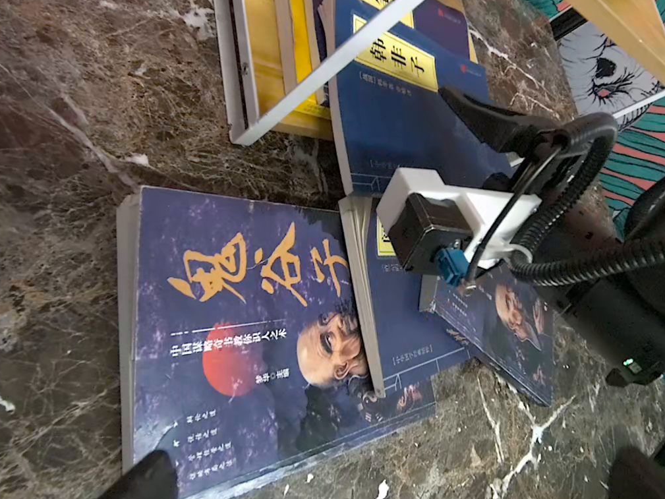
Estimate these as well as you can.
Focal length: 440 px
Give the along-axis distance from the fingertip plane to the yellow-label paperback at (386, 138).
A. 13.7 cm B. 40.9 cm C. 23.7 cm D. 7.9 cm
C
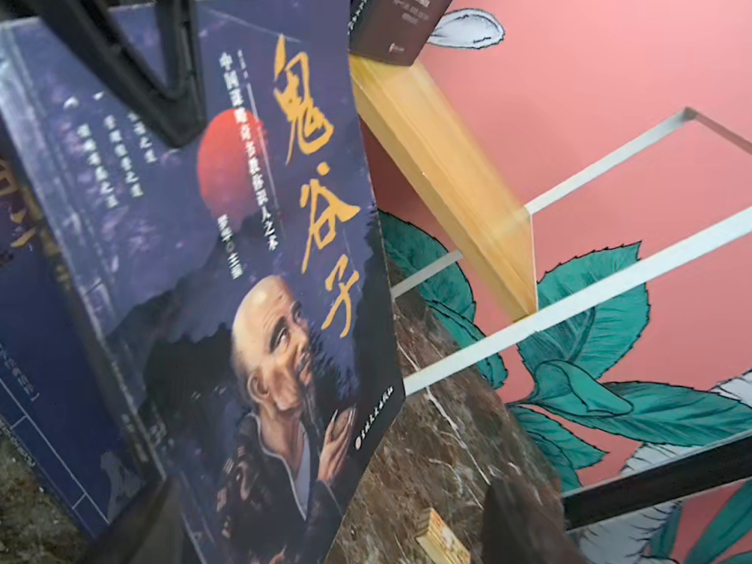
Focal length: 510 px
Give the along-axis distance from the fingertip plane to the navy labelled book at (4, 356).
A. 8.4 cm B. 14.2 cm C. 5.0 cm D. 24.0 cm
B
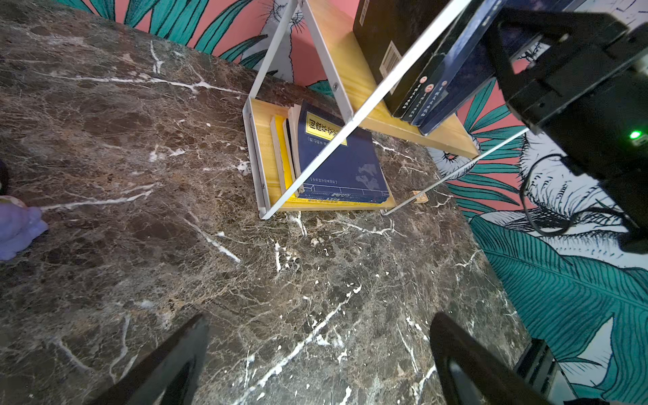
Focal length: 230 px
Give the along-axis distance from the fingertip plane to the yellow book at (286, 165).
A. 69.1 cm B. 26.5 cm C. 42.8 cm
B
